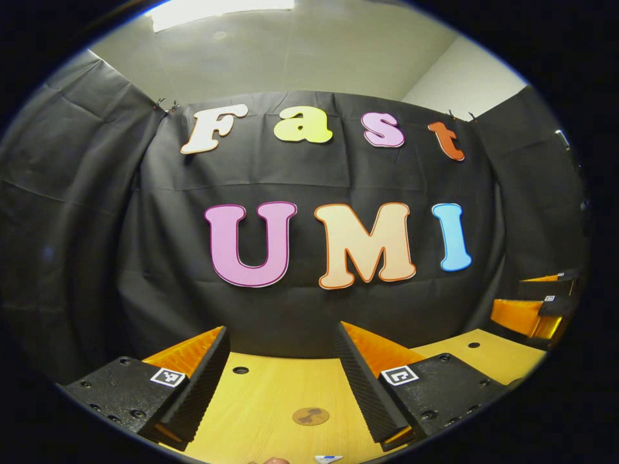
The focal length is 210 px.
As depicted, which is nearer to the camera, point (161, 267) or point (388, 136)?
point (161, 267)

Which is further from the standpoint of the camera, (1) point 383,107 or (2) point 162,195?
(1) point 383,107

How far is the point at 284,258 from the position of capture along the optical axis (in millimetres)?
675

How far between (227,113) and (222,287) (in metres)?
0.921

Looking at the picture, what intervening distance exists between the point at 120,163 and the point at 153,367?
1.035 meters

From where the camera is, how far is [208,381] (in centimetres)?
7.2

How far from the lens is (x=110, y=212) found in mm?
555

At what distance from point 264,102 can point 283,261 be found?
0.901m

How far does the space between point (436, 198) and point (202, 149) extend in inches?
41.03

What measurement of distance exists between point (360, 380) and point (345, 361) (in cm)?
3.5

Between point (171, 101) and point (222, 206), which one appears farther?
point (171, 101)

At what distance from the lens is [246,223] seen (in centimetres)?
68.8

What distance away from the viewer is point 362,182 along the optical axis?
2.455ft

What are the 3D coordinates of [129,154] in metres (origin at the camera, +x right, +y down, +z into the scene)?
(-0.835, -0.433, 0.629)

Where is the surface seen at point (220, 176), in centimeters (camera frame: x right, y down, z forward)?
(-34.4, -25.1, 72.6)

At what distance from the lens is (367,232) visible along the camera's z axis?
714 millimetres

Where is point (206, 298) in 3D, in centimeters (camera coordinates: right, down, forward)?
(-36.6, 27.7, 64.3)

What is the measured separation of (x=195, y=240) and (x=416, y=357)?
75.4 cm

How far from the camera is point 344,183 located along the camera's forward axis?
2.443 feet

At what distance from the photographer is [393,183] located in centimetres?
75.2

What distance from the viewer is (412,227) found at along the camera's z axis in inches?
28.51
